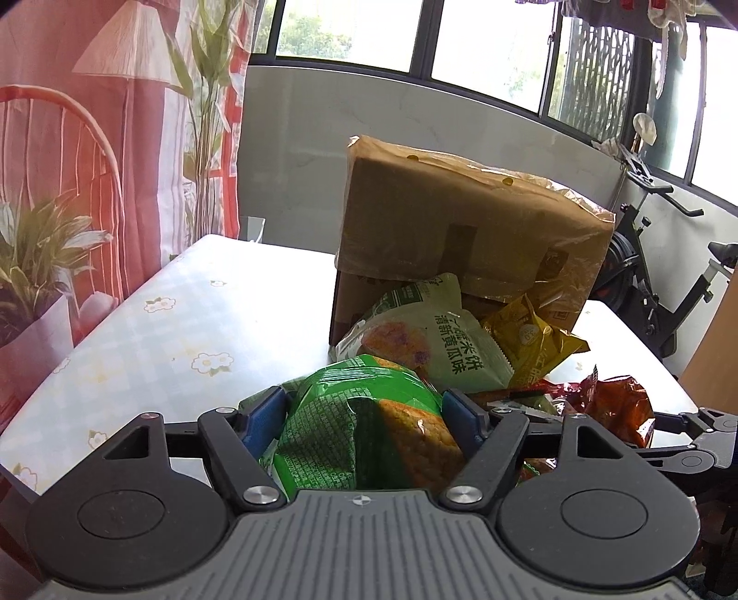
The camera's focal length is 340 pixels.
<question>What's the 3D distance pixel (599, 249) to pixel (528, 65)?
(A) 2.530 m
(B) 1.776 m
(C) 3.604 m
(D) 1.246 m</question>
<answer>B</answer>
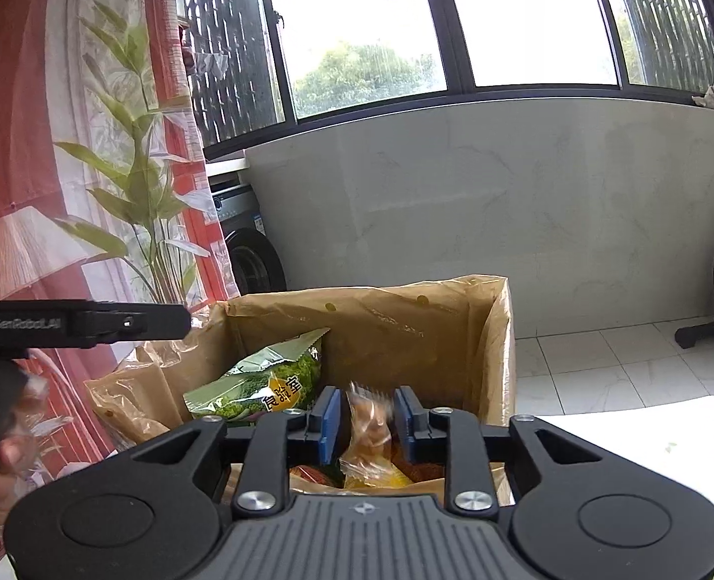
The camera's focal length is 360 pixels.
<question>What's the 3D distance pixel (107, 335) to pixel (388, 305)?
(A) 0.223 m
(B) 0.470 m</question>
<answer>A</answer>
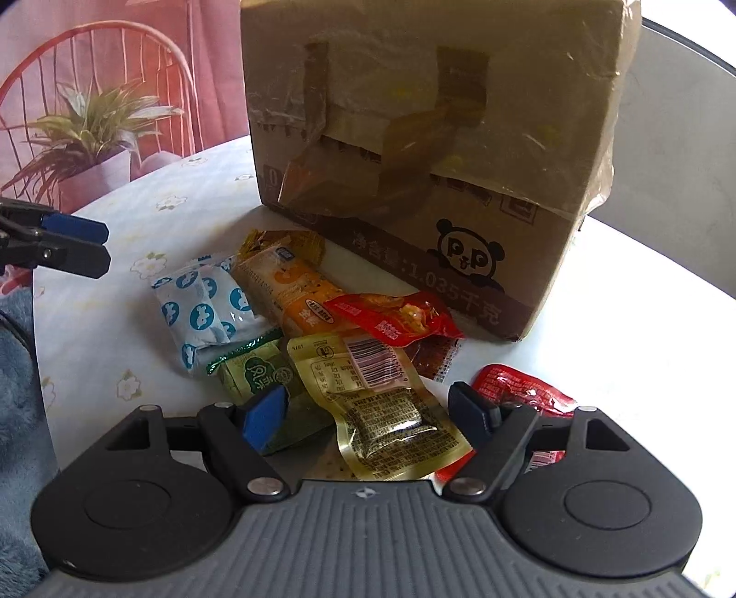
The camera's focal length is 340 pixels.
<question>What's the 3D distance pixel (254, 99) to pixel (305, 118)?
(A) 0.050 m
(B) 0.079 m</question>
<answer>B</answer>
